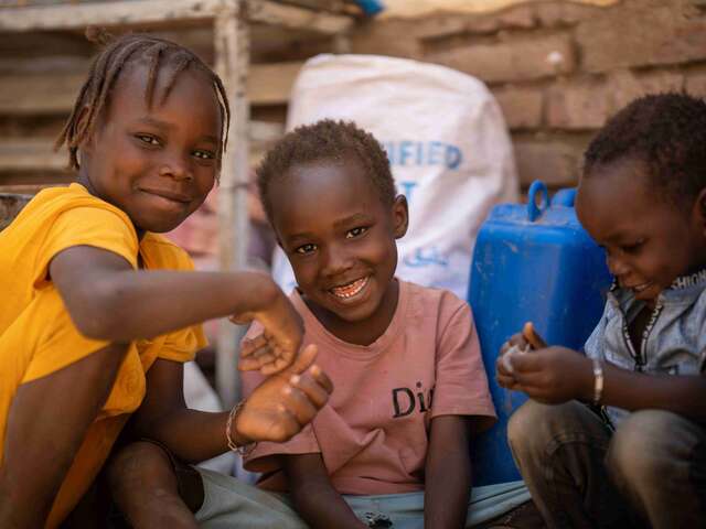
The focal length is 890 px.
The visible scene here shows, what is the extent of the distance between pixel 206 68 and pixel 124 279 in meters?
0.63

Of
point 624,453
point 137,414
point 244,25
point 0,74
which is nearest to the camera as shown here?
point 624,453

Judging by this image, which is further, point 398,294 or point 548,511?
point 398,294

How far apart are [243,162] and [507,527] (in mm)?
1472

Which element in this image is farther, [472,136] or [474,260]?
[472,136]

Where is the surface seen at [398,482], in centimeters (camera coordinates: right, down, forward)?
(10, 47, 193)

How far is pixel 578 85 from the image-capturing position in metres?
2.81

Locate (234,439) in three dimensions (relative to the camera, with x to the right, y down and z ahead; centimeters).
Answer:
(-23, 34, 171)

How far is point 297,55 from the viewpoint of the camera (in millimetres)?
3344

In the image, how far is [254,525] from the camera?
1807 millimetres

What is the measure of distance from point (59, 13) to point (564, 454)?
7.43ft

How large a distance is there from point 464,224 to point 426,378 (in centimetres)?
89

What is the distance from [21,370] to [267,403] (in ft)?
1.41

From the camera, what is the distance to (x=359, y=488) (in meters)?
1.91

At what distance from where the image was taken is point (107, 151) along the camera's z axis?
1.69 metres

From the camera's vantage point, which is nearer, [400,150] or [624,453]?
[624,453]

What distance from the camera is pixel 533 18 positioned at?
2.86 metres

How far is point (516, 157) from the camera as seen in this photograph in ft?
9.73

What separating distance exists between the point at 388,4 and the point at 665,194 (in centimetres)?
186

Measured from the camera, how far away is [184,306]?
1.34 m

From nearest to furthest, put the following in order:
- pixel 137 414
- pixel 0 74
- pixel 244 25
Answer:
1. pixel 137 414
2. pixel 244 25
3. pixel 0 74

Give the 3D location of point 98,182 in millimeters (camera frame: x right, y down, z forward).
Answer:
(-489, -158, 1709)

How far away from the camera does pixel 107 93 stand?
171 cm
